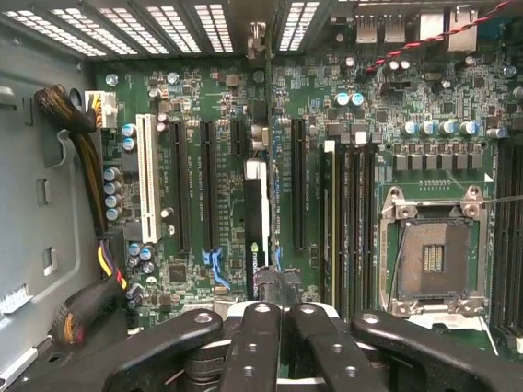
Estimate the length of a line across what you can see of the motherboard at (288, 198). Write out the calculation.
Physical span ≈ 27.1 cm
Edges: (107, 198), (496, 198)
Span in pixels = 496 - 107 = 389 px
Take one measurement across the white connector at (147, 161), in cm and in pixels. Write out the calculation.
Physical span ≈ 8.5 cm
Edges: (145, 114), (152, 242)
Span in pixels = sqrt((152 - 145)^2 + (242 - 114)^2) = 128 px
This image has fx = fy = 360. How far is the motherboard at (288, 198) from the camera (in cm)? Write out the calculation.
Depth = focal length * physical span / span in pixels = 360 * 27.1 / 389 = 25.1 cm
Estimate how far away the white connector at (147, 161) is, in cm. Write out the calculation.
Depth = focal length * physical span / span in pixels = 360 * 8.5 / 128 = 23.9 cm
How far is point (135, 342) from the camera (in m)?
0.09
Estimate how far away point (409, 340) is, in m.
0.09
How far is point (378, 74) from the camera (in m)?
0.24
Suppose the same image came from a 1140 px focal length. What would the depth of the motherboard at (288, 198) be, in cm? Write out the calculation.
Depth = focal length * physical span / span in pixels = 1140 * 27.1 / 389 = 79.4 cm
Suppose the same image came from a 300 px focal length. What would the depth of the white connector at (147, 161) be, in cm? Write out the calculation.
Depth = focal length * physical span / span in pixels = 300 * 8.5 / 128 = 19.9 cm
